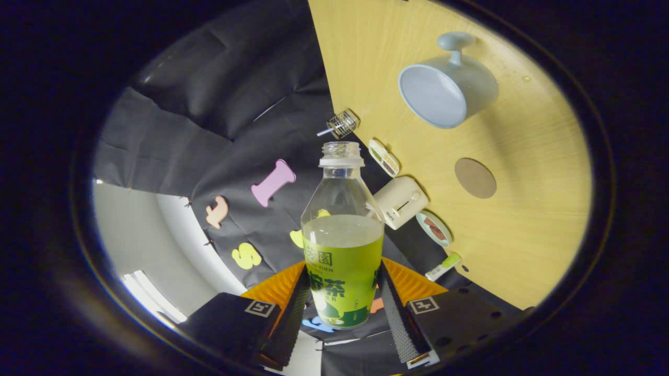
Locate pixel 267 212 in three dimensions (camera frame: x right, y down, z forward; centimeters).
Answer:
(-40.5, 13.5, 88.8)

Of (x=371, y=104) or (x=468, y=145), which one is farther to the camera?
(x=371, y=104)

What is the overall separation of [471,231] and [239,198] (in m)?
1.18

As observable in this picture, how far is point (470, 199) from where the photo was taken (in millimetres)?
357

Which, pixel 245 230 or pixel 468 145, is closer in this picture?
pixel 468 145

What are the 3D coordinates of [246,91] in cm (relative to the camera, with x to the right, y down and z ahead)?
(-49.4, -61.2, 62.7)

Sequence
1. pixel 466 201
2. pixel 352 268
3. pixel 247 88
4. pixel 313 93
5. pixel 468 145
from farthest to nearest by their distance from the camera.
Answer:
pixel 313 93 → pixel 247 88 → pixel 466 201 → pixel 468 145 → pixel 352 268

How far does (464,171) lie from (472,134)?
128mm

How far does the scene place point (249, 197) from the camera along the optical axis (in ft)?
2.91

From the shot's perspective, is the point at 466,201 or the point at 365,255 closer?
the point at 365,255

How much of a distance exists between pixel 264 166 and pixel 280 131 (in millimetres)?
239

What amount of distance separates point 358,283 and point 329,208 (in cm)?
6.7

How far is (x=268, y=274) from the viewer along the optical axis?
2.986ft

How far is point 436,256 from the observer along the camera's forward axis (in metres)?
0.74

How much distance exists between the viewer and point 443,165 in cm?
38.8

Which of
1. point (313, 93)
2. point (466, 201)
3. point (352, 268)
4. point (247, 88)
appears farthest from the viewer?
point (313, 93)

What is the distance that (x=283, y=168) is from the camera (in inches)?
33.27

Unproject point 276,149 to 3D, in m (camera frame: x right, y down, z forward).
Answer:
(-0.339, -0.263, 0.842)

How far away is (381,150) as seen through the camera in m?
0.60

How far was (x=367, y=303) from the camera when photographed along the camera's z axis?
0.370 ft

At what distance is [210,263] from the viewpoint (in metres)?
1.10

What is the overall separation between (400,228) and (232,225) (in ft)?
3.33

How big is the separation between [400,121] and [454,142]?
184mm
